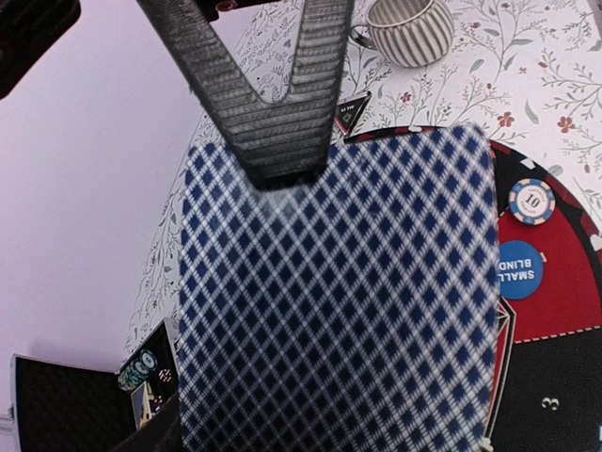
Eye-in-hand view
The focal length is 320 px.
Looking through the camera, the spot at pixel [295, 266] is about 5.7 centimeters away.
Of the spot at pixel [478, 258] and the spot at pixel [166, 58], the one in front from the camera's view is the spot at pixel [478, 258].
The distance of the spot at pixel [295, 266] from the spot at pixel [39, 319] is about 62.5 centimeters.
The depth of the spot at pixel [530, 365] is 18.6 centimeters.
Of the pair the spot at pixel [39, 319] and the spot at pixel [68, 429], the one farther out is the spot at pixel [39, 319].
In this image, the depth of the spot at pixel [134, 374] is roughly 44.9 centimeters.
